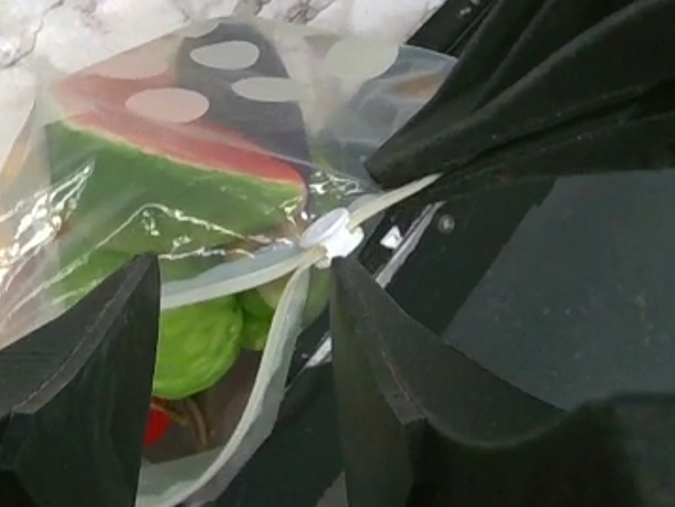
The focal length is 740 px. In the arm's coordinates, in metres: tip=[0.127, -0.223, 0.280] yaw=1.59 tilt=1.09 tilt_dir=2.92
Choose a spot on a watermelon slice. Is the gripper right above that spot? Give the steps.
Watermelon slice: pixel (181, 189)
Where the gripper would land: (49, 291)
Error right in the image ≈ 0.009 m
Error up in the image ≈ 0.027 m
Image right, in the arm's axes = (cos(yaw), sin(yaw)) = (cos(1.59), sin(1.59)) = (-0.019, 1.000)
Image up, in the arm's axes = (-sin(yaw), cos(yaw)) = (-1.000, -0.019)
Move = error right × image right + error up × image up = 0.009 × (-0.019, 1.000) + 0.027 × (-1.000, -0.019) = (-0.027, 0.008) m
Goal = tip + move = (0.127, -0.223) + (-0.027, 0.008) = (0.100, -0.215) m
Length of the move = √((-0.027)² + 0.008²) = 0.028 m
Lined up (within 0.02 m)? 0.028 ≥ 0.02, so no
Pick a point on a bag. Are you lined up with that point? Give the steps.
Bag: pixel (206, 149)
Where the gripper would land: (49, 291)
Error right in the image ≈ 0.017 m
Error up in the image ≈ 0.041 m
Image right, in the arm's axes = (cos(yaw), sin(yaw)) = (cos(1.59), sin(1.59)) = (-0.019, 1.000)
Image up, in the arm's axes = (-sin(yaw), cos(yaw)) = (-1.000, -0.019)
Move = error right × image right + error up × image up = 0.017 × (-0.019, 1.000) + 0.041 × (-1.000, -0.019) = (-0.041, 0.016) m
Goal = tip + move = (0.127, -0.223) + (-0.041, 0.016) = (0.086, -0.207) m
Length of the move = √((-0.041)² + 0.016²) = 0.044 m
Lined up (within 0.02 m)? 0.044 ≥ 0.02, so no
